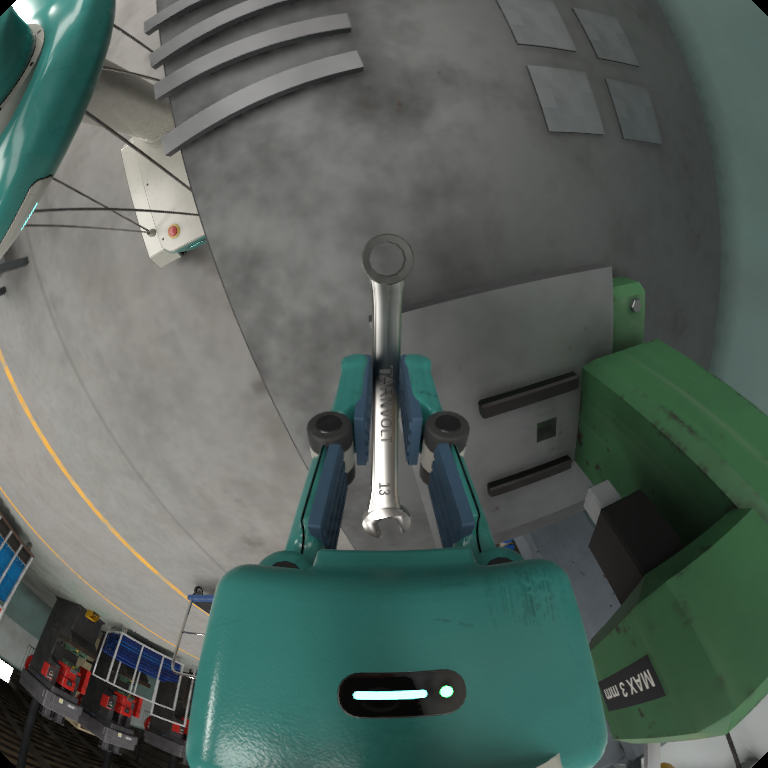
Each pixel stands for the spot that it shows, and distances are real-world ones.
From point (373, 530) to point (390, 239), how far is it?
16.3cm

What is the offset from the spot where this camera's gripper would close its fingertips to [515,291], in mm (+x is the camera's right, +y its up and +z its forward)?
(101, 77, 91)

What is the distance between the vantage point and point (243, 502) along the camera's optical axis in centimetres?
155.8

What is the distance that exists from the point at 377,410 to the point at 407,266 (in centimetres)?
6.8

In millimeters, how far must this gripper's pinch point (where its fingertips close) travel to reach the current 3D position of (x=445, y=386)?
133

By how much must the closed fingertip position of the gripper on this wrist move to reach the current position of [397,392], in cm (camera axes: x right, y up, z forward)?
(0.5, 0.1, 1.3)

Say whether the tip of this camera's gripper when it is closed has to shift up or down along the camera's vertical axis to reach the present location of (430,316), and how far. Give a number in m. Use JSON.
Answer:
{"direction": "up", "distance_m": 0.055}

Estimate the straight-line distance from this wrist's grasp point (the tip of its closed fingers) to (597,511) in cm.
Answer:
19.0

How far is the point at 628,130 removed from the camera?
0.679 feet

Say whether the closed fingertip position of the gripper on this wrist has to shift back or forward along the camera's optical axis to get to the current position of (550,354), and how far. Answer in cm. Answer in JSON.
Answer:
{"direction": "forward", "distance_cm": 11.7}

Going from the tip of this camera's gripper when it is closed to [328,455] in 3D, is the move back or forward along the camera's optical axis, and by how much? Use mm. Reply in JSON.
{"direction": "back", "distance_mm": 45}

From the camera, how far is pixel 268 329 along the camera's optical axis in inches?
11.72

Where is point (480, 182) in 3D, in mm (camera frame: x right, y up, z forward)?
(89, 187, 247)

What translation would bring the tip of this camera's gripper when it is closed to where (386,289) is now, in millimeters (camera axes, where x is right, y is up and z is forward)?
(0, 44, -7)

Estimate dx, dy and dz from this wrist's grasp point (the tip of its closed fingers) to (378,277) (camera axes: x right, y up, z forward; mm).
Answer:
(-3, 48, -11)

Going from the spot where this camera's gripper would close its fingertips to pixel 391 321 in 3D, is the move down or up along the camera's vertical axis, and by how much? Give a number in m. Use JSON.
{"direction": "up", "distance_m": 0.032}

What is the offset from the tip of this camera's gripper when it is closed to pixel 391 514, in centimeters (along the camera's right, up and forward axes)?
(0.3, -7.3, 4.4)

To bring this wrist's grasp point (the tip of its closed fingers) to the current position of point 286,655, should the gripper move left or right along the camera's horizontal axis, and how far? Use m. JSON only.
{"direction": "left", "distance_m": 0.016}

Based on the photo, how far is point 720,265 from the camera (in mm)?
282
